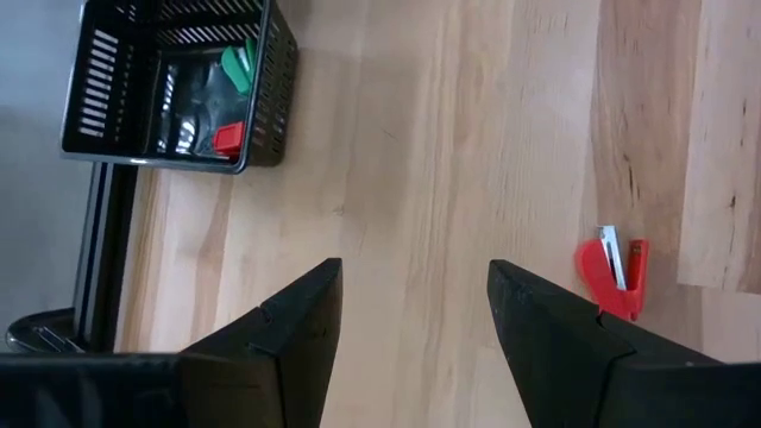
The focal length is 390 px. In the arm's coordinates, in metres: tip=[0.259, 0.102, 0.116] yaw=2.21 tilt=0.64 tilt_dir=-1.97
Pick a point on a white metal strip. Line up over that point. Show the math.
White metal strip: at (614, 277)
Spot straight below the gripper: (474, 288)
Error right in the image ≈ 0.066 m
Error up in the image ≈ 0.005 m
Image right, in the arm's axes = (cos(yaw), sin(yaw)) = (cos(2.21), sin(2.21)) = (-0.597, 0.803)
Image up, in the arm's axes = (-sin(yaw), cos(yaw)) = (-0.803, -0.597)
Move = error right × image right + error up × image up = 0.066 × (-0.597, 0.803) + 0.005 × (-0.803, -0.597) = (-0.043, 0.050) m
Goal = tip + move = (0.259, 0.102) + (-0.043, 0.050) = (0.216, 0.152) m
Length of the move = √((-0.043)² + 0.050²) = 0.066 m
Already lined up (within 0.02 m)? 0.066 ≥ 0.02, so no
